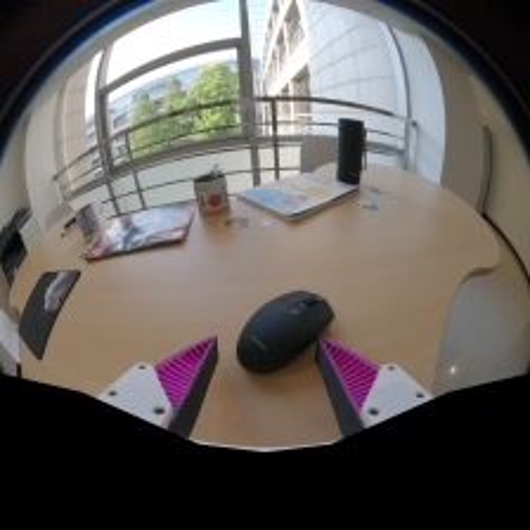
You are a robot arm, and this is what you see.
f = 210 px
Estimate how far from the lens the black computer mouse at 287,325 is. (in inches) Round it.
7 inches.
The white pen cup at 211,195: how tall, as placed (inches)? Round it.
3 inches.
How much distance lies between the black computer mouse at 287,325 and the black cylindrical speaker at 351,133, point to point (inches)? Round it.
23 inches.
